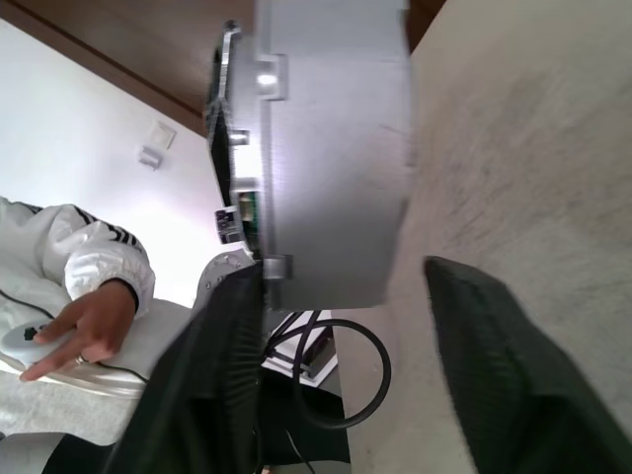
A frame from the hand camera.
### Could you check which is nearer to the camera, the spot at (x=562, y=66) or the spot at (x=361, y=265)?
spot at (x=361, y=265)

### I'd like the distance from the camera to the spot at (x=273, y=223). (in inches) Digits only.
3

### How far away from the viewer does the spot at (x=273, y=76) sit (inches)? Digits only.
3

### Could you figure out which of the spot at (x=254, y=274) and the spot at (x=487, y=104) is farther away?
spot at (x=487, y=104)

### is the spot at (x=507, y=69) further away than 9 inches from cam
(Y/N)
Y

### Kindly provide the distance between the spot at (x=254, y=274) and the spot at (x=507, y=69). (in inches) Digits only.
13

